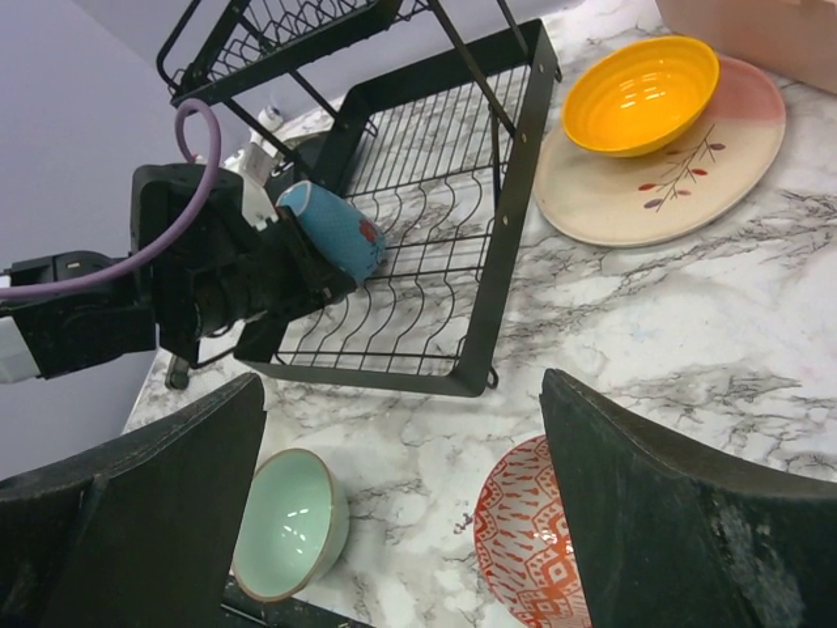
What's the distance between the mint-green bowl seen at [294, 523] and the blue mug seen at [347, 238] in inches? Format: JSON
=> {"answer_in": 10.8}
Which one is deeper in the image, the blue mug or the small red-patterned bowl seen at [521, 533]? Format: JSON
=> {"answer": "blue mug"}
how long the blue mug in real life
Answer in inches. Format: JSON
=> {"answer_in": 4.6}
